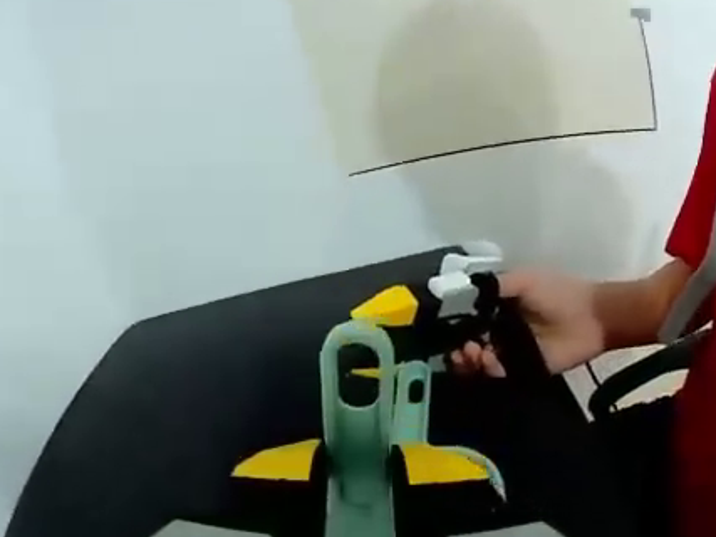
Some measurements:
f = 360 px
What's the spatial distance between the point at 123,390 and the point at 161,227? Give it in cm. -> 28.8 centimeters
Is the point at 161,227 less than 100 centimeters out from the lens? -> Yes
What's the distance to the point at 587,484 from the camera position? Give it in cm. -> 18.5 centimeters
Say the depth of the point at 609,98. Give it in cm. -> 45.2 centimeters
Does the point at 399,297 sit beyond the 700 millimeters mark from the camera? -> No
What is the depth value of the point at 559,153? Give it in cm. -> 50.3 centimeters
